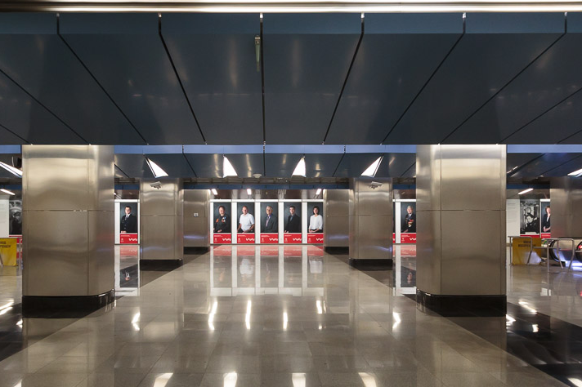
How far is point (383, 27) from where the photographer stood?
18.4 feet

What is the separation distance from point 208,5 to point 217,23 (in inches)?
8.9

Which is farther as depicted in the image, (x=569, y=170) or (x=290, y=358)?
(x=569, y=170)

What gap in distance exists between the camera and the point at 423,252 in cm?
1087

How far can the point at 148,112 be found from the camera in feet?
26.7

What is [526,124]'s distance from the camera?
9.11 metres

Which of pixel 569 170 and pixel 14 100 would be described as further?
pixel 569 170

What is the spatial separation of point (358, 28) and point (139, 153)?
11944 millimetres

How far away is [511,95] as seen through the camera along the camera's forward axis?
743 cm

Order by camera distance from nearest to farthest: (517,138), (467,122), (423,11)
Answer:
(423,11)
(467,122)
(517,138)

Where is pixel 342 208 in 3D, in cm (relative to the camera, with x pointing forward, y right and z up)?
(2997, 329, -106)

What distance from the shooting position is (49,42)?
549cm

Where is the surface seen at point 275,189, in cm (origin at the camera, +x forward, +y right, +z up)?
(3183, -117, 19)

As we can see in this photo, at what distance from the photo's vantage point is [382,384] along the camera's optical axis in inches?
201

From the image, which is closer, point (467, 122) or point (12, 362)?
point (12, 362)

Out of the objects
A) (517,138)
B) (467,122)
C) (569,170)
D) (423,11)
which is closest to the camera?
(423,11)

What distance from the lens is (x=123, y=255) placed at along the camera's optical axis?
86.8 feet

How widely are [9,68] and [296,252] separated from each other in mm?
24000

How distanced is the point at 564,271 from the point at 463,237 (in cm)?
1061

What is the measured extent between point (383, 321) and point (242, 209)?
2857 cm

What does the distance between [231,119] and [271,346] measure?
4.29 metres

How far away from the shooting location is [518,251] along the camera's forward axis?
21.1 m

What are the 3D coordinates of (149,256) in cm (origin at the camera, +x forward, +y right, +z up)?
(2082, -664, -298)
